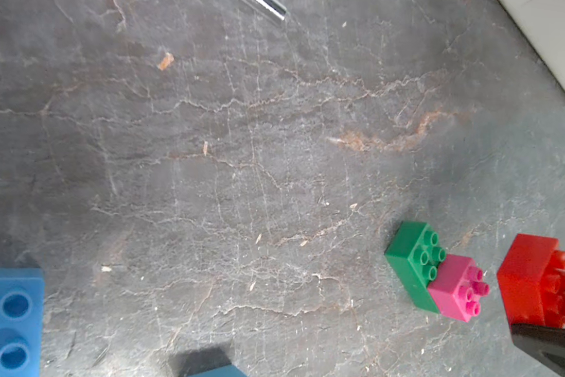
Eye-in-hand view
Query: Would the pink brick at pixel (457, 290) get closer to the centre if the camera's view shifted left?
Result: no
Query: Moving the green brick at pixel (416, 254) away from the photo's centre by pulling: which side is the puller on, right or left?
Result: right
